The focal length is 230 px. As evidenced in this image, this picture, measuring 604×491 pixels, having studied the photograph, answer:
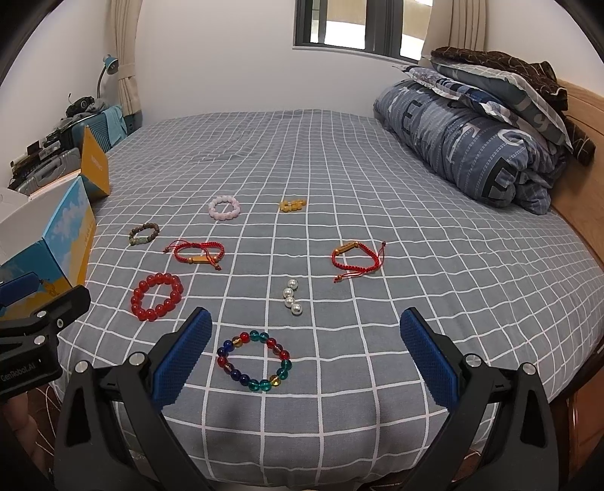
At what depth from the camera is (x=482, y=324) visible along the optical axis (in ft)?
0.733

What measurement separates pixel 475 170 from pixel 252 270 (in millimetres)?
600

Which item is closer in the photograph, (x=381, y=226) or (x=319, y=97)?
(x=381, y=226)

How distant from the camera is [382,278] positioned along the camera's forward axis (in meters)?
0.293

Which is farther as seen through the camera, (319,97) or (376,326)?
(319,97)

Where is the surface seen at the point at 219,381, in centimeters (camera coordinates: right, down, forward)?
(-8.0, 12.1, 17.3)

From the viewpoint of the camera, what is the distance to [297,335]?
0.222 metres

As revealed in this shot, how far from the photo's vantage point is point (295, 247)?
1.077 ft

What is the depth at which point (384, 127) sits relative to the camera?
103.8 centimetres

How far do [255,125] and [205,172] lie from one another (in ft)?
1.732

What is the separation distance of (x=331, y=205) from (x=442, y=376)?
1.284 ft

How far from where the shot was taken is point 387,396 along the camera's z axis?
0.169m

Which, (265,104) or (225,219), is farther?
(265,104)

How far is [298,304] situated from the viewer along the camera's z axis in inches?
9.63

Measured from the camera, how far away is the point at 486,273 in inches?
11.58

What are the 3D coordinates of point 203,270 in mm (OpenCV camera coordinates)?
(-137, 31, 282)

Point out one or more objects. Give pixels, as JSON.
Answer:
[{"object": "pearl strand", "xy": [292, 301]}]

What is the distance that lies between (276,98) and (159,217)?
1.020m
